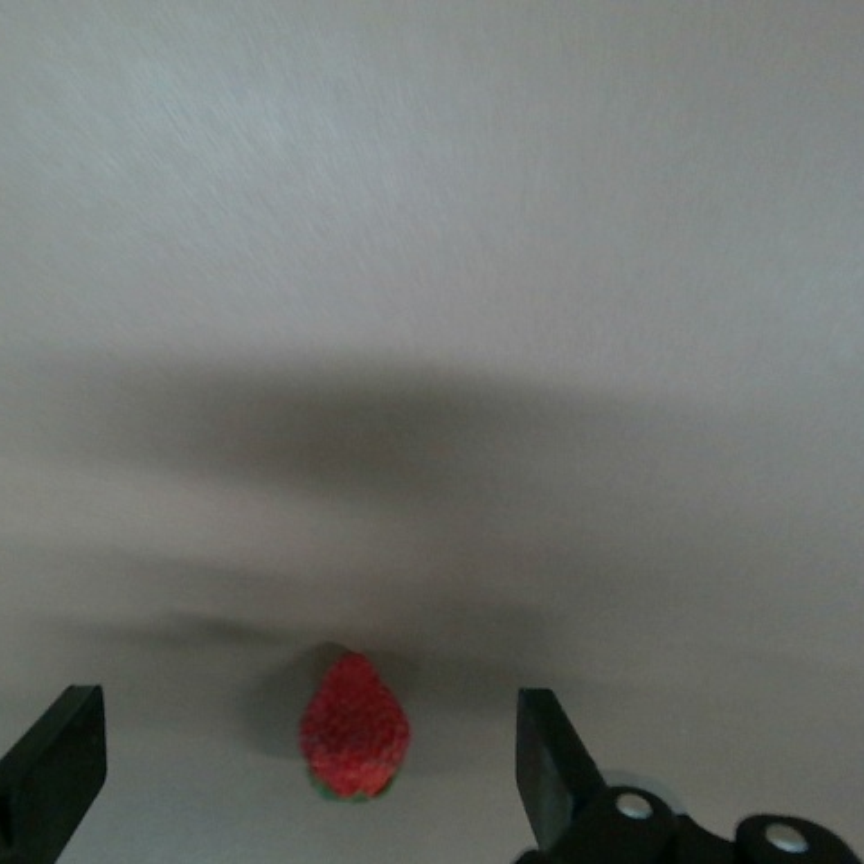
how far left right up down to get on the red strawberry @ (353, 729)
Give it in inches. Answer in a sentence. The lateral and vertical move bringing the gripper in line with the red strawberry @ (353, 729) is 0.4 inches to the right and 0.7 inches down.
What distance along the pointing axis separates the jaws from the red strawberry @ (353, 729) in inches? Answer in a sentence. Only counting the approach direction, the red strawberry @ (353, 729) is forward of the fingertip plane by 0.9 inches.
